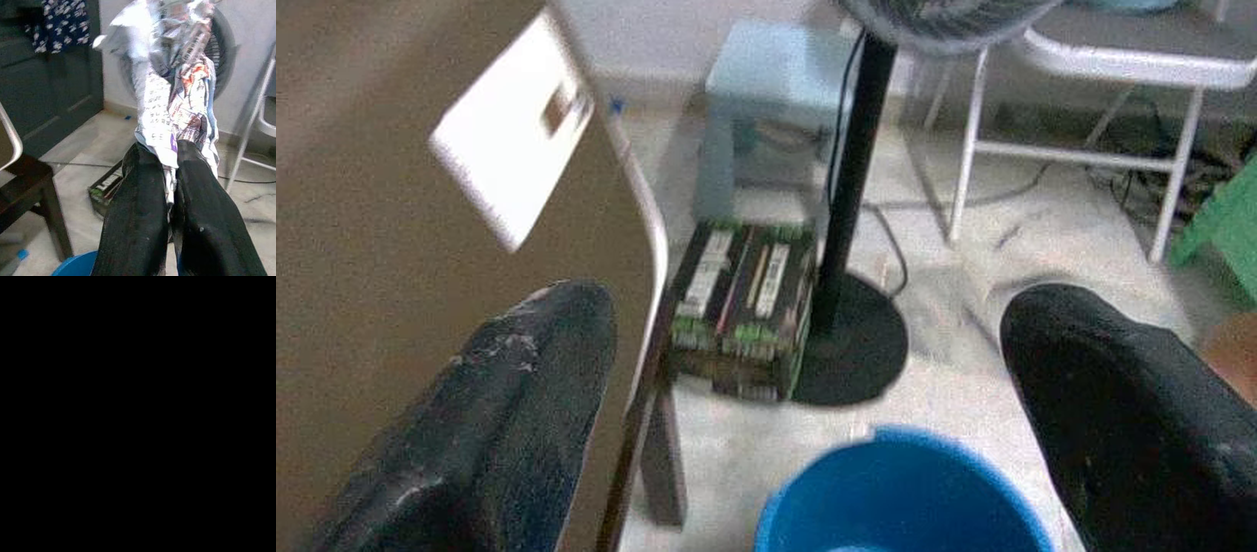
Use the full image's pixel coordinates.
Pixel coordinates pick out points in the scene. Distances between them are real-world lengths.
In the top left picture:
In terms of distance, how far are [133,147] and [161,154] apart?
1.8 cm

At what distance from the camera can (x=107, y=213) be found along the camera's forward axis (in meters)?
0.06

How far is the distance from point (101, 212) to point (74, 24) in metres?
0.83

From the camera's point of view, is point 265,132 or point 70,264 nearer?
point 70,264

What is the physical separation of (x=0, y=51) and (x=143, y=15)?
3.149ft

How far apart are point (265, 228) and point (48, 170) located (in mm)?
853

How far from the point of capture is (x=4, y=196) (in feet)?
1.62

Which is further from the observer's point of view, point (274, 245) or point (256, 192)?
point (256, 192)

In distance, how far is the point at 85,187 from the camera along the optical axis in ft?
3.41

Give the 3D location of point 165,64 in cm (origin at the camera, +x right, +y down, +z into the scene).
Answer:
(1.2, -3.3, 10.3)

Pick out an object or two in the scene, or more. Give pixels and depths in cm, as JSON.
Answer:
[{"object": "crumpled printed wrapper", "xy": [172, 80], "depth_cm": 10.3}]

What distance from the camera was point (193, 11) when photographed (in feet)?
0.34

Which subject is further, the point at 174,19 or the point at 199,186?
the point at 174,19

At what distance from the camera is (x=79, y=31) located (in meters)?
1.09

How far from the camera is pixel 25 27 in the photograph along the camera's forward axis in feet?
3.04

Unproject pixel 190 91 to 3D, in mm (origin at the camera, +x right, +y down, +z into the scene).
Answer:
(24, -21, 104)

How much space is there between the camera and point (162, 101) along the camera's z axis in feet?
0.29

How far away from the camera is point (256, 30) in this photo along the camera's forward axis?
1.00m
